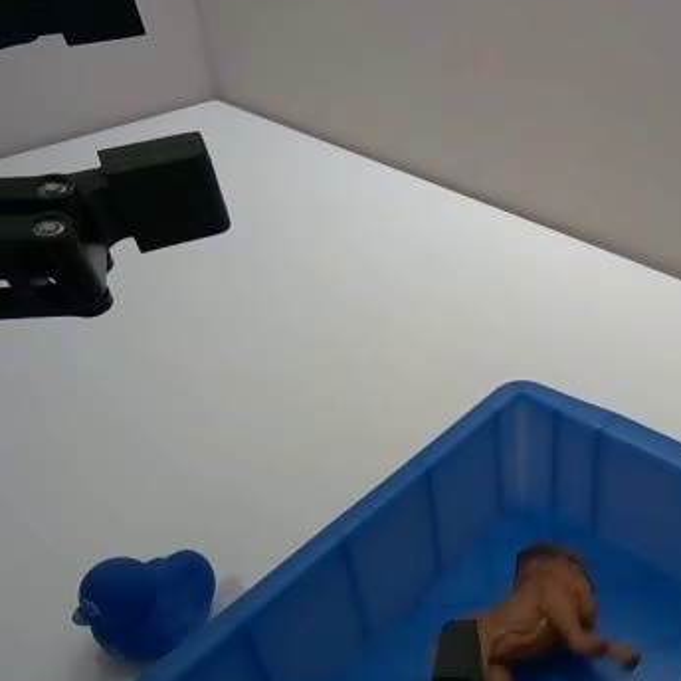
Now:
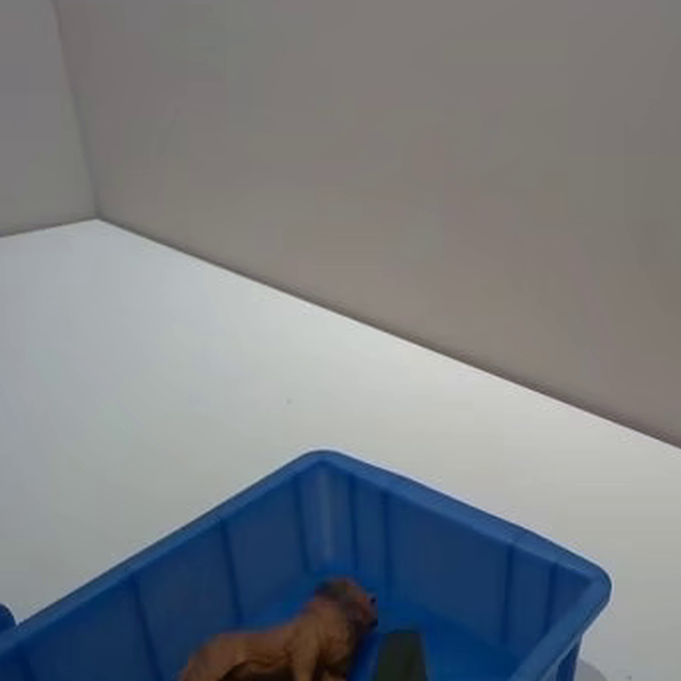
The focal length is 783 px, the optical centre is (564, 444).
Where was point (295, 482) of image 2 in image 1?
[496, 419]
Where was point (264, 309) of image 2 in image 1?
[407, 202]
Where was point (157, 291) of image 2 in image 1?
[294, 184]
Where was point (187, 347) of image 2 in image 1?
[333, 248]
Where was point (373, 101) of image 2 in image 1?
out of view
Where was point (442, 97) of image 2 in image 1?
out of view
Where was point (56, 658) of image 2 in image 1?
[275, 630]
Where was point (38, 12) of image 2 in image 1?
out of view
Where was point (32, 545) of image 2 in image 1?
[212, 476]
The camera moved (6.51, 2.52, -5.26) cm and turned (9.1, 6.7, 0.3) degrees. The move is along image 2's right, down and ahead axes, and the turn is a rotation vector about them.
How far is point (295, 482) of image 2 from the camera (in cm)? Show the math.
Same point in image 1: (496, 419)
Lens distortion: small
Without the rotation = (496, 419) rotated by (-9.1, -6.7, -0.3) degrees = (401, 545)
Parallax in x = 401 − 295 = 106 px
Pixels from centre = 401 − 564 = -163 px
Depth = (focal length × move right − pixels from centre × move ahead) / parallax = (783 × 6.51 − (-163) × (-5.26)) / 106 = (5097.33 − 857.38) / 106 = 4239.95 / 106 = 40.0 cm
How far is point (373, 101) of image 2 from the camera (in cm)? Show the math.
Same point in image 1: out of view, so can't triangulate
Depth ≈ 61.2 cm
